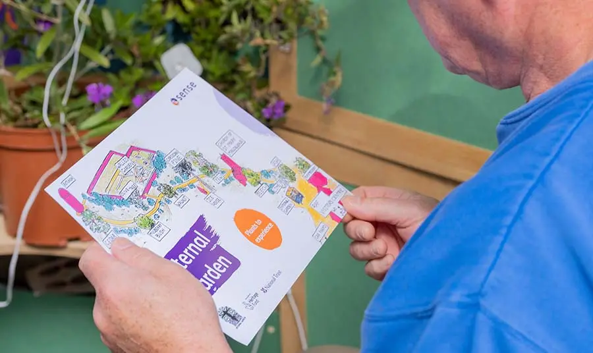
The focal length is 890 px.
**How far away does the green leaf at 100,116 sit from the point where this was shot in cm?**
The depth of the green leaf at 100,116 is 87.9 centimetres.

